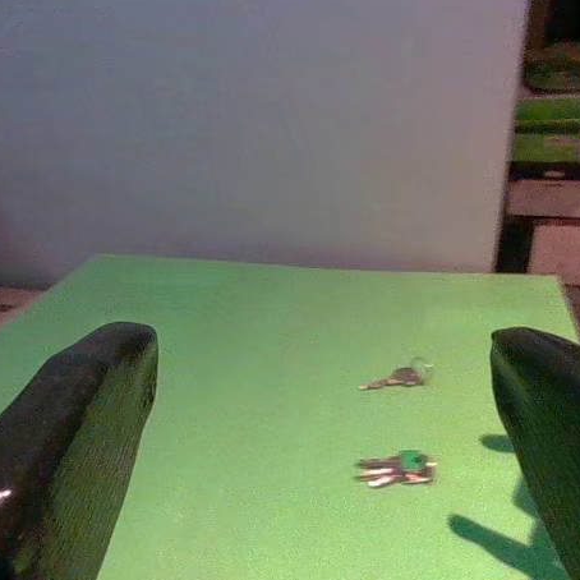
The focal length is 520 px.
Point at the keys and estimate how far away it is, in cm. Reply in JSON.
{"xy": [396, 466], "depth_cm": 37.4}
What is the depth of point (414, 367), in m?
0.47
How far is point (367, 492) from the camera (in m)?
0.36
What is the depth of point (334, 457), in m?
0.39
